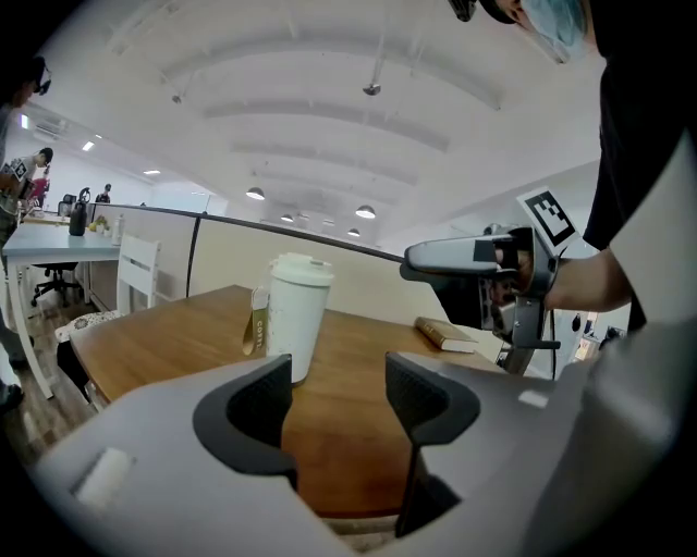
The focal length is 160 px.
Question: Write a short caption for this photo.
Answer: Gripper facing a wooden table in an office

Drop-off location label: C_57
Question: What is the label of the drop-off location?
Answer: C_57

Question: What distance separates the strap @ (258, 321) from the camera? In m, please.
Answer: The distance between the lens and the strap @ (258, 321) is 0.20 meters.

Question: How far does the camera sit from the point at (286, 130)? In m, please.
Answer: By my estimate, the point at (286, 130) is 2.83 meters from the camera.

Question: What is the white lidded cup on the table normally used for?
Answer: Carrying and drinking beverages

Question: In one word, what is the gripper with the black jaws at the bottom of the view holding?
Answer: Nothing

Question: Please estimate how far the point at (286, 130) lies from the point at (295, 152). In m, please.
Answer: The segment joining the point at (286, 130) and the point at (295, 152) has a length of 0.74 meters.

